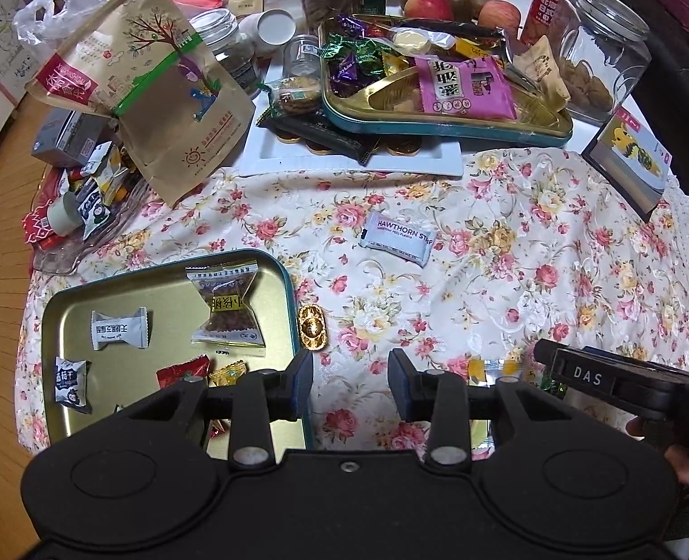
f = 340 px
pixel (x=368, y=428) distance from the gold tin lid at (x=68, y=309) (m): 0.354
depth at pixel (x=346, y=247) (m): 0.298
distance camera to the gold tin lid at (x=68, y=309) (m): 0.293
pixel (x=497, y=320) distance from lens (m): 0.269
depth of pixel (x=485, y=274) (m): 0.286
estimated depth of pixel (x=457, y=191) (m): 0.309
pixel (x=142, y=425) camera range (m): 0.062
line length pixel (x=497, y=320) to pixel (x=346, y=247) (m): 0.148
